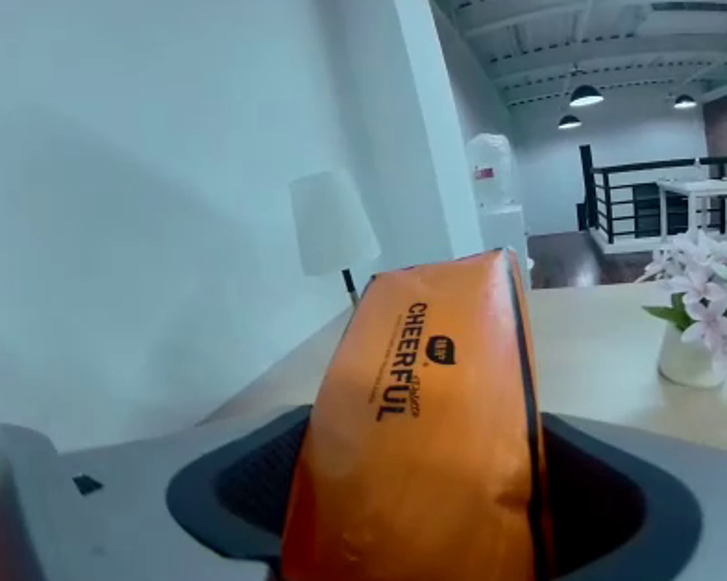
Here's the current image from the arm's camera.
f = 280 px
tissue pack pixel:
(426, 437)
